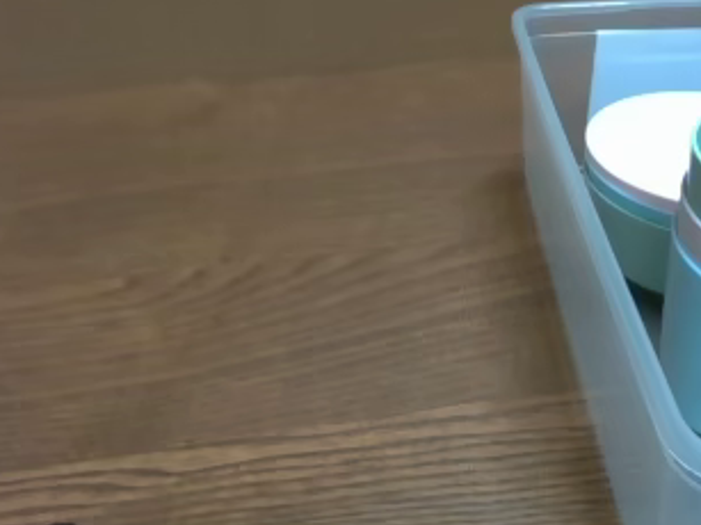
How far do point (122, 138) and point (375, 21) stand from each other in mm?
212

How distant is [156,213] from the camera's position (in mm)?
457

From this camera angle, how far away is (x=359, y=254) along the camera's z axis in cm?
40.4

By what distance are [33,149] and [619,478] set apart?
44.2cm

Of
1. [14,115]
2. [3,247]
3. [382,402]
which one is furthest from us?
[14,115]

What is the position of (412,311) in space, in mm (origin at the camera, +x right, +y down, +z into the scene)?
(31, 24, 363)

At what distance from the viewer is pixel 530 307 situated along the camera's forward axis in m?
0.355

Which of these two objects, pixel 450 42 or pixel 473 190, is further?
pixel 450 42

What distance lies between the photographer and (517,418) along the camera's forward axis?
300mm

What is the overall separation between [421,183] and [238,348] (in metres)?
0.165

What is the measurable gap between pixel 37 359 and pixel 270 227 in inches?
5.43

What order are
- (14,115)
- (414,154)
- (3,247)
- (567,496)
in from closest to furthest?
1. (567,496)
2. (3,247)
3. (414,154)
4. (14,115)

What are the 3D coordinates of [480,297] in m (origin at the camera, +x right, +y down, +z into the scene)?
(0.066, 0.018, 0.365)

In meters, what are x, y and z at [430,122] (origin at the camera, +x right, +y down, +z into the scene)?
(0.058, -0.097, 0.521)

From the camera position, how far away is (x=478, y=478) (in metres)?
0.280

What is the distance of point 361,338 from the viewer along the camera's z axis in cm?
35.0

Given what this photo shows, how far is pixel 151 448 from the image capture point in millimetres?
312

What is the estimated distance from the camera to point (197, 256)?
416mm

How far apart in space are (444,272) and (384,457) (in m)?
0.121

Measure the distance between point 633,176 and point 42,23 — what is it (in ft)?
1.534

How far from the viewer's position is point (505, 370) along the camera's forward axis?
0.323 metres

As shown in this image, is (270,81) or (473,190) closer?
(473,190)

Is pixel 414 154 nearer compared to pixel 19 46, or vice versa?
pixel 414 154
